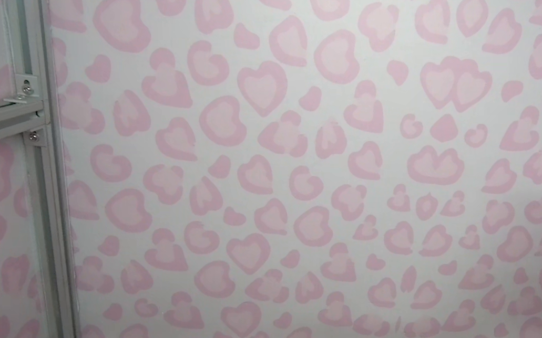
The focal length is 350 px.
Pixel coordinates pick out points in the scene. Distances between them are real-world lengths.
point column 170, row 295–point column 86, row 86 distance:
34.2 cm
point column 337, row 224–point column 500, row 334 distance:
43.2 cm
point column 305, row 198–point column 511, row 123 distance:
36.9 cm
point column 500, row 334 distance from lens:
65.8 cm
